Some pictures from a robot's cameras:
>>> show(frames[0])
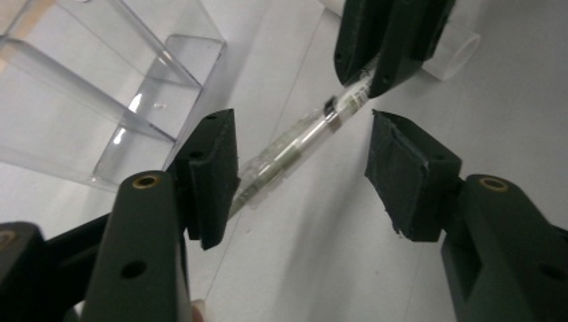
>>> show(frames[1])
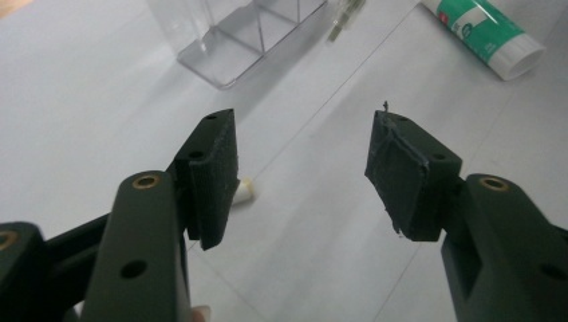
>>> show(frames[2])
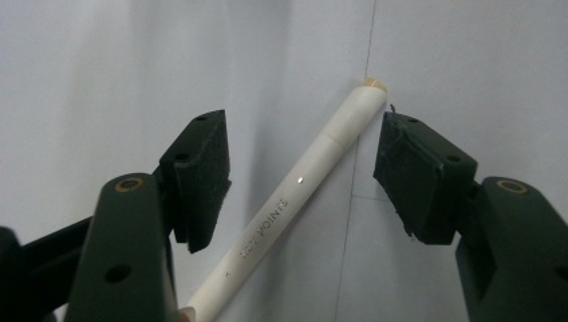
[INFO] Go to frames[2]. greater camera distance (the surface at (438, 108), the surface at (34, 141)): The surface at (34, 141).
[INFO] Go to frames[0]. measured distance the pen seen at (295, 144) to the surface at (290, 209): 54 millimeters.
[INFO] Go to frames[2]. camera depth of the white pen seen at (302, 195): 113 millimeters.
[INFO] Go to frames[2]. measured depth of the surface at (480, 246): 66 millimeters.
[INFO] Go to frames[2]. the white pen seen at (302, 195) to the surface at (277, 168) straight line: 18 millimeters.
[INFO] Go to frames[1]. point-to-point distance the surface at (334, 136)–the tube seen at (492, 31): 121 millimeters.
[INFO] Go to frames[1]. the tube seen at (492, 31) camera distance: 182 millimeters.
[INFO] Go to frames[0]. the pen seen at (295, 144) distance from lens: 113 millimeters.
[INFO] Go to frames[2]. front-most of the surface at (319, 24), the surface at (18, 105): The surface at (319, 24).
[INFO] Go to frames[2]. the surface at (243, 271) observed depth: 116 millimeters.
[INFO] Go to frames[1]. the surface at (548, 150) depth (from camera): 165 millimeters.
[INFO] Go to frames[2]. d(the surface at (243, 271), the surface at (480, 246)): 83 millimeters.
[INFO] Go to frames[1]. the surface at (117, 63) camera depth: 228 millimeters.
